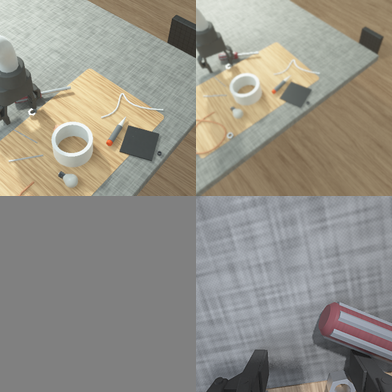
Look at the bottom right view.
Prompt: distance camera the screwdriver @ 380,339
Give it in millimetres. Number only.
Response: 101

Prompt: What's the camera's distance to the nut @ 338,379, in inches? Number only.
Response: 4.9

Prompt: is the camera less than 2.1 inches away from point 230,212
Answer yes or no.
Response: no

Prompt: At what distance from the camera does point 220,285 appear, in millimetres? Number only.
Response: 120

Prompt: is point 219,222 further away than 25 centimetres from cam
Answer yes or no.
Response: no

